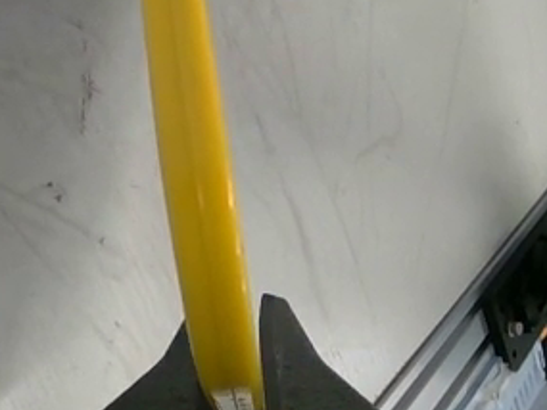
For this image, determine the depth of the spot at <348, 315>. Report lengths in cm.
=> 44.3 cm
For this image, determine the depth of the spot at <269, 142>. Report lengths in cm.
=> 40.1 cm
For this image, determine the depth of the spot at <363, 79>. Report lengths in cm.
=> 47.3 cm
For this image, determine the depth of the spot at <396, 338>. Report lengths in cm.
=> 47.9 cm
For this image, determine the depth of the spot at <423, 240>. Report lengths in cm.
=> 51.2 cm
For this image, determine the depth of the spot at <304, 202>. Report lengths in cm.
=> 42.0 cm
